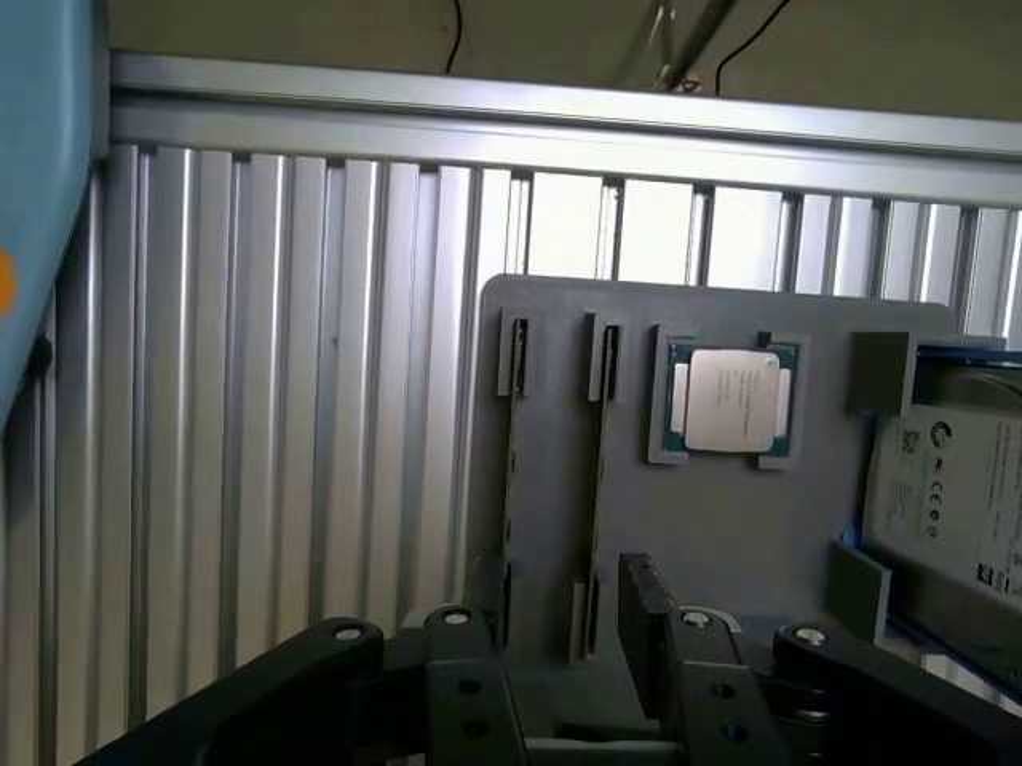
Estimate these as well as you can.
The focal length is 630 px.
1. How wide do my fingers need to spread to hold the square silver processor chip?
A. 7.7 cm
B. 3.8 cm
B
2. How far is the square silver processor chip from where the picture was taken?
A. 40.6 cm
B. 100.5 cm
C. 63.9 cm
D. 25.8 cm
D
